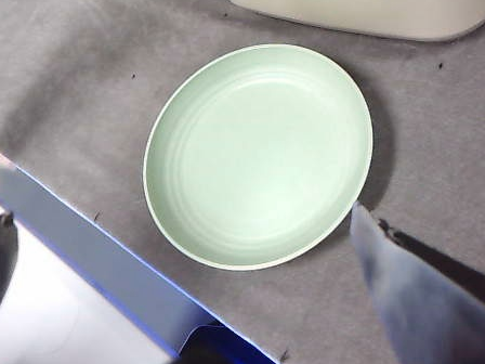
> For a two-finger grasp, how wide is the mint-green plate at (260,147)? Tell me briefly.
I'd say 19.5 cm.
